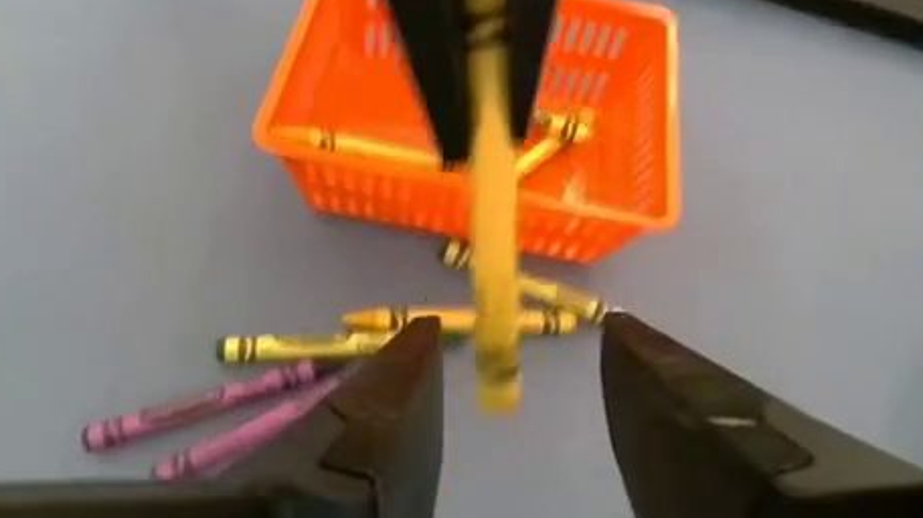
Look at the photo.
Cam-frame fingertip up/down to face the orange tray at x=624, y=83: Up.
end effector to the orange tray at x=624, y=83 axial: 213 mm.
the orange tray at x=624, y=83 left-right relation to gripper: Right.
